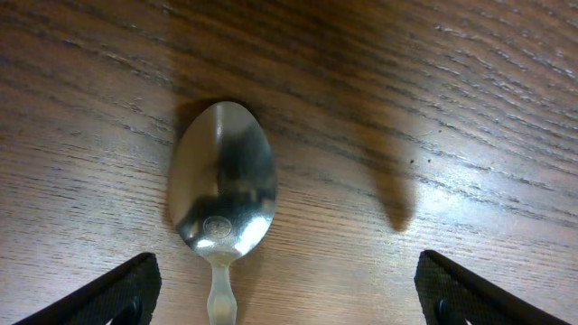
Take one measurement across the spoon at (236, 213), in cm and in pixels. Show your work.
Real size ≈ 2.8 cm
Endpoints: (171, 213), (274, 213)
Apparent size = 274 − 171 = 103 px
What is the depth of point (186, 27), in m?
0.061
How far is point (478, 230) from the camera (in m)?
0.101
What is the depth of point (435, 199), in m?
0.092
